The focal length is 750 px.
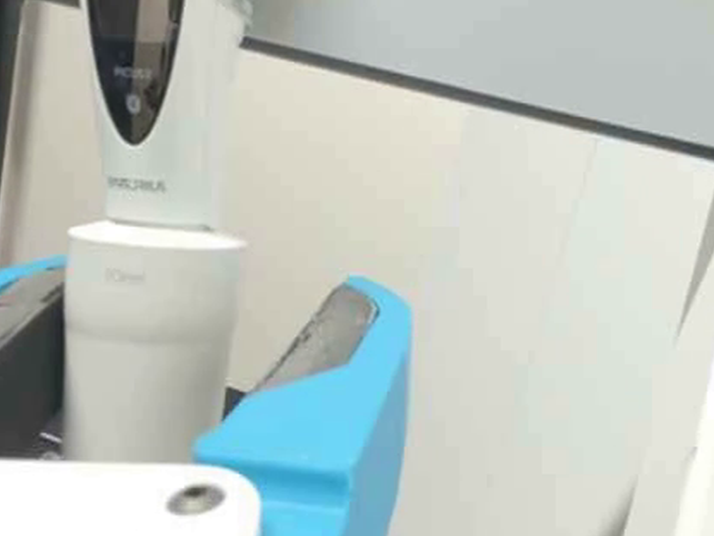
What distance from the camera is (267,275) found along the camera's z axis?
3.470ft

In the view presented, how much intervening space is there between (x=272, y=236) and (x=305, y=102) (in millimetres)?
189

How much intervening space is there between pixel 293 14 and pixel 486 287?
0.237 metres

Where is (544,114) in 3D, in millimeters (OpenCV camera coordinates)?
(47, -39, 182)

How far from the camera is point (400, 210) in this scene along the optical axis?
0.989 m

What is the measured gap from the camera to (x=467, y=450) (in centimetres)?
38.5

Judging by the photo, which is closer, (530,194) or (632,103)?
(632,103)

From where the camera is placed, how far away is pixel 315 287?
1045mm

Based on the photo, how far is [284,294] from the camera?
105.8 centimetres

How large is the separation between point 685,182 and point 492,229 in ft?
0.501

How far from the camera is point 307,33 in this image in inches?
7.25

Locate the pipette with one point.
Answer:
(148, 347)

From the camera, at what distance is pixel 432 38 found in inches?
7.01

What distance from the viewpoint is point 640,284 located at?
0.881 ft

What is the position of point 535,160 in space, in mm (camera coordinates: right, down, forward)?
(88, -53, 359)

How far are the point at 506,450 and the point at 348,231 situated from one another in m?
0.686

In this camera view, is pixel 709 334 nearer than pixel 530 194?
Yes

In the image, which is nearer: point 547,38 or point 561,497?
point 547,38
